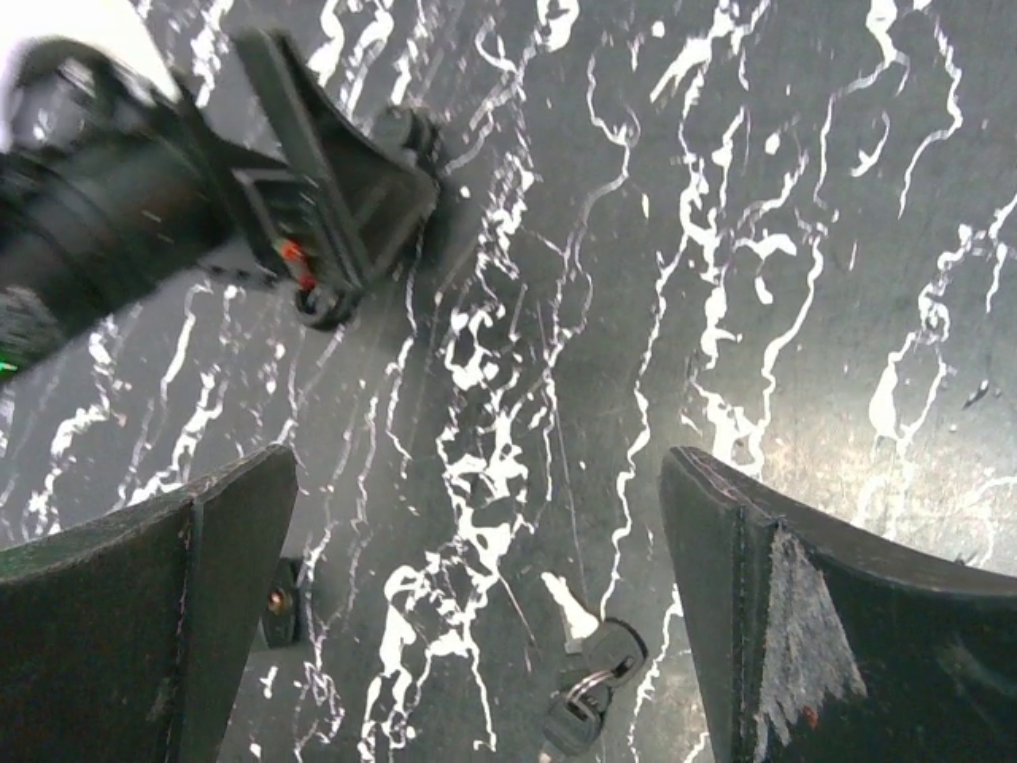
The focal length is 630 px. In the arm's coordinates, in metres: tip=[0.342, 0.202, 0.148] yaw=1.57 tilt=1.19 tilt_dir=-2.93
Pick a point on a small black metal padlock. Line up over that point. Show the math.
Small black metal padlock: pixel (574, 724)
Going straight down, the gripper lands at: (630, 499)
Error right in the image ≈ -0.027 m
Error up in the image ≈ -0.089 m
Image right, in the arm's axes = (cos(yaw), sin(yaw)) = (cos(1.57), sin(1.57)) = (0.001, 1.000)
Image up, in the arm's axes = (-sin(yaw), cos(yaw)) = (-1.000, 0.001)
Move = error right × image right + error up × image up = -0.027 × (0.001, 1.000) + (-0.089) × (-1.000, 0.001) = (0.089, -0.027) m
Target = tip + move = (0.342, 0.202) + (0.089, -0.027) = (0.431, 0.175) m
Length of the move = √(0.089² + (-0.027)²) = 0.093 m
Lined up to begin with (within 0.02 m)? 0.093 ≥ 0.02, so no
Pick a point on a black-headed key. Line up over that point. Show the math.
Black-headed key: pixel (615, 650)
Going straight down, the gripper lands at: (630, 499)
Error right in the image ≈ -0.010 m
Error up in the image ≈ -0.061 m
Image right, in the arm's axes = (cos(yaw), sin(yaw)) = (cos(1.57), sin(1.57)) = (0.001, 1.000)
Image up, in the arm's axes = (-sin(yaw), cos(yaw)) = (-1.000, 0.001)
Move = error right × image right + error up × image up = -0.010 × (0.001, 1.000) + (-0.061) × (-1.000, 0.001) = (0.061, -0.010) m
Target = tip + move = (0.342, 0.202) + (0.061, -0.010) = (0.403, 0.192) m
Length of the move = √(0.061² + (-0.010)²) = 0.062 m
Lined up to begin with (within 0.02 m)? 0.062 ≥ 0.02, so no
